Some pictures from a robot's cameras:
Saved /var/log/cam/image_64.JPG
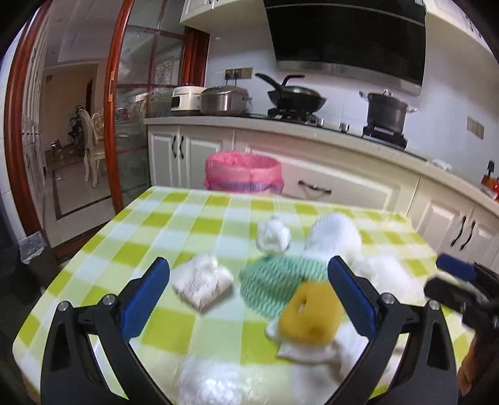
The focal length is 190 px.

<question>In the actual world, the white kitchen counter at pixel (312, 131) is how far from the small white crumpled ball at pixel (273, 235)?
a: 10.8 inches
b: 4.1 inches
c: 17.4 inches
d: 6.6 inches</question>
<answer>c</answer>
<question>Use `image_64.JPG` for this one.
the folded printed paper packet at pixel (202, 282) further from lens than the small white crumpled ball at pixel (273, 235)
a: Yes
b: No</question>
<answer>b</answer>
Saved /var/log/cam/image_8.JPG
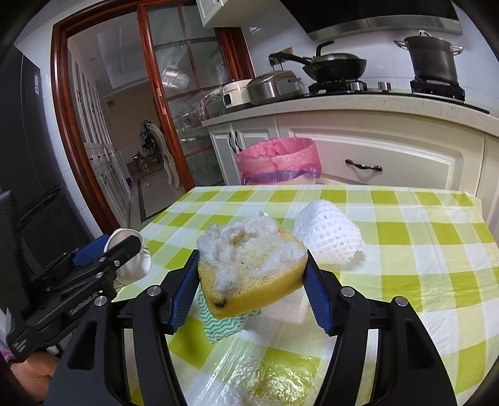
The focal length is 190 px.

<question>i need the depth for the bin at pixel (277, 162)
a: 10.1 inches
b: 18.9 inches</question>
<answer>b</answer>
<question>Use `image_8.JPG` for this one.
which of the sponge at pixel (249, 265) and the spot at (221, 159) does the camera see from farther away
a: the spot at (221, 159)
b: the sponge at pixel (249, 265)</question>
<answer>a</answer>
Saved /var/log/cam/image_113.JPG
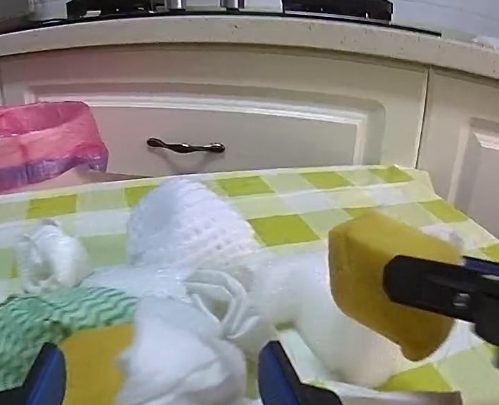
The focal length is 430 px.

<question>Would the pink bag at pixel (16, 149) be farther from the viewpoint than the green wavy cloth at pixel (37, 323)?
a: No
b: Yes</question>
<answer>b</answer>
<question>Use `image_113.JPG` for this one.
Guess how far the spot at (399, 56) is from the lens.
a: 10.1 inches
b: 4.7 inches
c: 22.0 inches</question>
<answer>c</answer>
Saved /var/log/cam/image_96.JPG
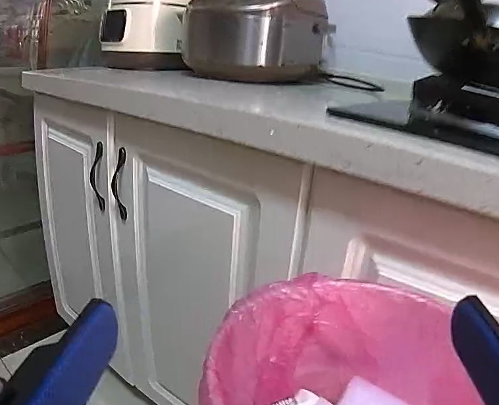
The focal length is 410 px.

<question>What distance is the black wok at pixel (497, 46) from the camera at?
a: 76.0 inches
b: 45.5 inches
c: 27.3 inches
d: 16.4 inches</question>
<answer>d</answer>
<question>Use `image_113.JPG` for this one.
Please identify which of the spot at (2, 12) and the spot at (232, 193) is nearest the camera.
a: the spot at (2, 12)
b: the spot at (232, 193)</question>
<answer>b</answer>
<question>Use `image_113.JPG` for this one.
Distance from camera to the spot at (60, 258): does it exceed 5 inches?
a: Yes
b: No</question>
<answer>a</answer>
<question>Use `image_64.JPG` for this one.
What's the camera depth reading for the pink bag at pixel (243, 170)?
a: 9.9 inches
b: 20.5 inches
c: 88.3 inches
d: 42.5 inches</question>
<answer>b</answer>
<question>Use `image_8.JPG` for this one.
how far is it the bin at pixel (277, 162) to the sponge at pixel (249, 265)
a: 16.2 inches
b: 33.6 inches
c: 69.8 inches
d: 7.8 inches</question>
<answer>a</answer>
